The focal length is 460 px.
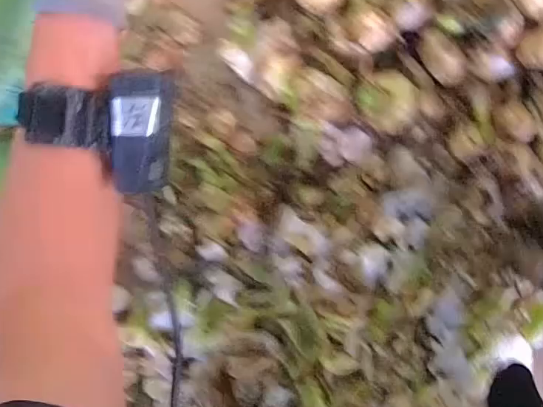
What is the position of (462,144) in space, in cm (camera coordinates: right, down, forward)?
(20.6, -5.4, 45.5)

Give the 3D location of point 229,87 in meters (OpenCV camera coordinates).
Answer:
(-0.052, -0.146, 0.558)

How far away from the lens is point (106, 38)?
0.798ft

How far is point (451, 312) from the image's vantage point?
45.0 centimetres

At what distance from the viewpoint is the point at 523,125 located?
1.343 feet

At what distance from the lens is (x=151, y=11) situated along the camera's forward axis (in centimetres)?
55.8

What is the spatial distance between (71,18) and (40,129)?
2.70 inches

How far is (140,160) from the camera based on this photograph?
243mm

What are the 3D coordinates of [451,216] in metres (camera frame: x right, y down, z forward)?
(0.202, 0.022, 0.483)

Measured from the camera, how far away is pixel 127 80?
232 millimetres

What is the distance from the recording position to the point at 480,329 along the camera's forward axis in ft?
1.476

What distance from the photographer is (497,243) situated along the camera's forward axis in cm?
46.1

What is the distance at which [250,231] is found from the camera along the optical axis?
20.68 inches
